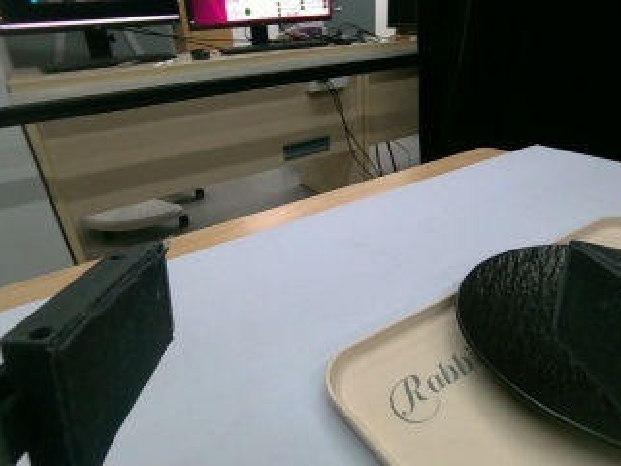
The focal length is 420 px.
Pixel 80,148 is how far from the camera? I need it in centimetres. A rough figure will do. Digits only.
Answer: 123
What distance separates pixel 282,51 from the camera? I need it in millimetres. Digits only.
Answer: 1603
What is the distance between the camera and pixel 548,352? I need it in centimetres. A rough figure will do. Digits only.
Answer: 26
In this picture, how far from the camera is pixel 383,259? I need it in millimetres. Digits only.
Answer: 410
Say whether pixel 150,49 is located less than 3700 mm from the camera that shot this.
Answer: Yep
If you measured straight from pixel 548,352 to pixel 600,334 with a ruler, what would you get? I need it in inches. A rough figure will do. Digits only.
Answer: 8
